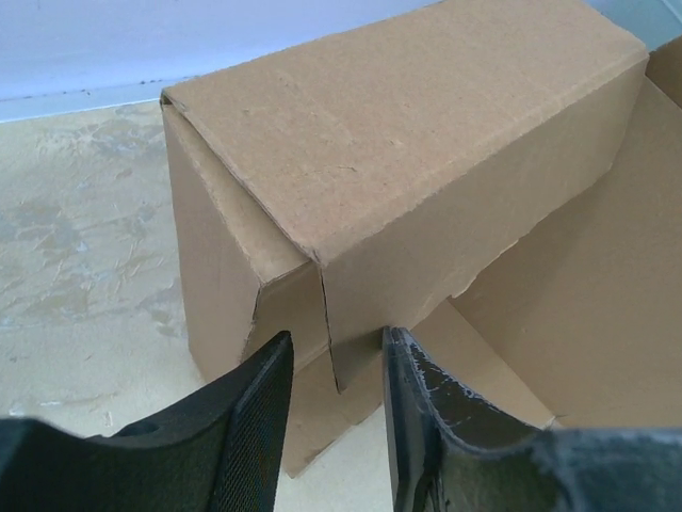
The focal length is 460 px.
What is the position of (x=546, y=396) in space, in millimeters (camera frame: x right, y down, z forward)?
(160, 109, 345)

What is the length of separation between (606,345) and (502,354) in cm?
10.2

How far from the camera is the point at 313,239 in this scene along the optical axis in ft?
0.377

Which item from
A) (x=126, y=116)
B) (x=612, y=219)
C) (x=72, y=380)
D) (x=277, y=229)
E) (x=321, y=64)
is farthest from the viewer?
(x=126, y=116)

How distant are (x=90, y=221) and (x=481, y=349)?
325 mm

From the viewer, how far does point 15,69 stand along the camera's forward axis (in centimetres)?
38.3

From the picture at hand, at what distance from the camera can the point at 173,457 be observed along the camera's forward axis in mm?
53

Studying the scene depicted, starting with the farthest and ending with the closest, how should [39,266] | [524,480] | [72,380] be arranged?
[39,266] → [72,380] → [524,480]

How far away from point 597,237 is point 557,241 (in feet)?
0.083

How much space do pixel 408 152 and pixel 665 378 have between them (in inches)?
8.81

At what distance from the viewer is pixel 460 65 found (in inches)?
6.09

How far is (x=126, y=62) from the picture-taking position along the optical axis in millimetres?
420

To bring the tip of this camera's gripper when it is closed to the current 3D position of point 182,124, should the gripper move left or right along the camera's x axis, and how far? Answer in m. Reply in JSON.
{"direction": "left", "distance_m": 0.046}

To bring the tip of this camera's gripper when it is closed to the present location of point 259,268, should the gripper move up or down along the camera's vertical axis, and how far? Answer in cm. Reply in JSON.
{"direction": "up", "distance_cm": 2.3}

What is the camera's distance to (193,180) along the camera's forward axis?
13.0 centimetres

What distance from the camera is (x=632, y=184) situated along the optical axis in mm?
208

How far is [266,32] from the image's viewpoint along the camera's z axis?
0.460 meters

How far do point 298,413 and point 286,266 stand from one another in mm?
259

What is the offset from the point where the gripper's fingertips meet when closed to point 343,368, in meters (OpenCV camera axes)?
(0.000, 0.012, 0.005)

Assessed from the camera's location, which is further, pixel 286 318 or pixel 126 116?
pixel 126 116

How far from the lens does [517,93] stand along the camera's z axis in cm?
15.1

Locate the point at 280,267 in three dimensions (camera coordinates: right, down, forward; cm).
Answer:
(-1.4, 0.3, 11.2)

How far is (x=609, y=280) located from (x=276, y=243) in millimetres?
210

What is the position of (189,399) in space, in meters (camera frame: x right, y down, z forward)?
(-0.030, 0.028, 0.092)

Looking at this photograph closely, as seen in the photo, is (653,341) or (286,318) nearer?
(286,318)

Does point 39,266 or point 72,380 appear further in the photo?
point 39,266

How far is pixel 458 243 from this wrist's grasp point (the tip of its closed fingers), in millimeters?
50
